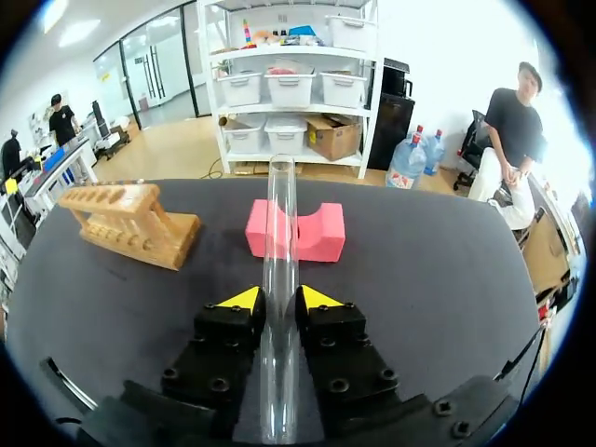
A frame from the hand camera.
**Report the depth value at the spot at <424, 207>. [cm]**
About 23.2cm.

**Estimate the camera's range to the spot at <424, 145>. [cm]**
About 137.8cm.

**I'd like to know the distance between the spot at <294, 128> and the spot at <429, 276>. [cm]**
About 134.8cm.

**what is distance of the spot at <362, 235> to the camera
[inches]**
About 8.1in.

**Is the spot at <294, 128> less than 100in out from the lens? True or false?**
True.

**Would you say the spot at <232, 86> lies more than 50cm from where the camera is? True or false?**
True.

